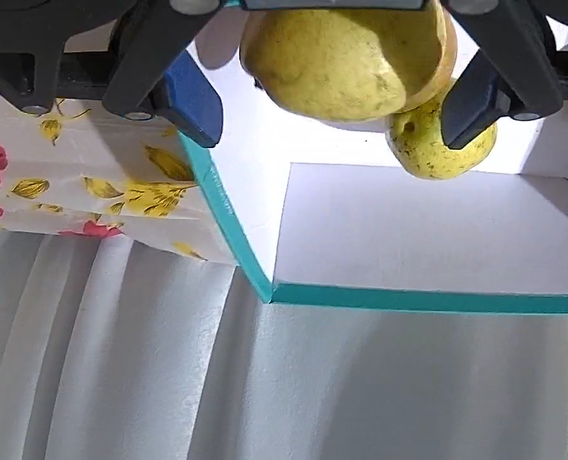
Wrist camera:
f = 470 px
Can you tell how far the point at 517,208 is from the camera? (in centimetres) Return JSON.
{"result_cm": 30}
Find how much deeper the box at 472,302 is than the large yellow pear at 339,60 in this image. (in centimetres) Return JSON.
{"result_cm": 16}
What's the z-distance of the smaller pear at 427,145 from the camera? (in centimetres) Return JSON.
{"result_cm": 22}
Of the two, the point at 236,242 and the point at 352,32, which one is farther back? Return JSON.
{"result": "point at 236,242"}
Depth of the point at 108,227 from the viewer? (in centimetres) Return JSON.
{"result_cm": 45}
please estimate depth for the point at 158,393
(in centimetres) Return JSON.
{"result_cm": 40}
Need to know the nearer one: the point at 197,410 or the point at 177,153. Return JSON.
{"result": "point at 177,153"}
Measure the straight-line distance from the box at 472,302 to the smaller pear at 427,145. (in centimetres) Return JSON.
{"result_cm": 11}
